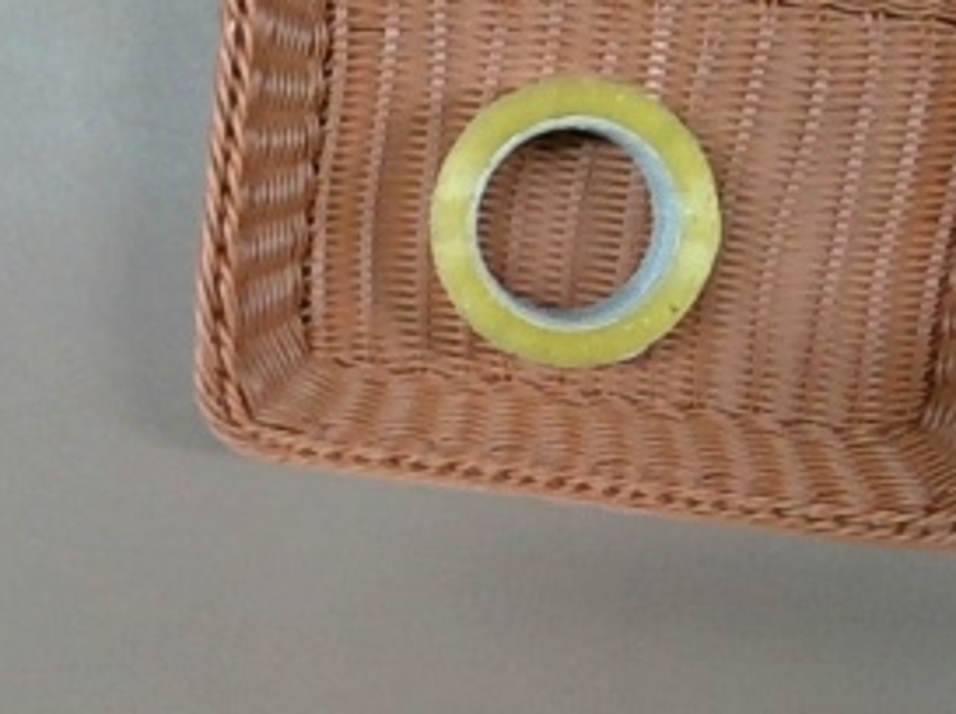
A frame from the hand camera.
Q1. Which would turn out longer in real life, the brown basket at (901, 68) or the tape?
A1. The brown basket

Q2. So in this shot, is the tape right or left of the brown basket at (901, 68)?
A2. Left

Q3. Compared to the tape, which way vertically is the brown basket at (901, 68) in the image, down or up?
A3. Up

